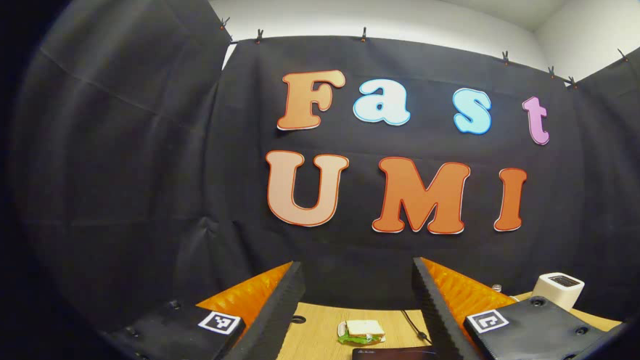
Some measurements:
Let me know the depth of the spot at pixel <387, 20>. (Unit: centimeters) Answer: Estimated at 143.3 centimeters.
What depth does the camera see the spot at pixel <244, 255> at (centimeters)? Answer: Roughly 90.1 centimeters.
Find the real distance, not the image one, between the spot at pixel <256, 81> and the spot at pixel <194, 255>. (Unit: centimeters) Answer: Around 88.8 centimeters, point to point.
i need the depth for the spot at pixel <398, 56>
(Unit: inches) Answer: 34.4 inches, roughly.
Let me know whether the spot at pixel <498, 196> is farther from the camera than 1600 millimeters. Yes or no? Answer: no
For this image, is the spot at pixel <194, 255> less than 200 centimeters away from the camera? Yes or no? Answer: yes
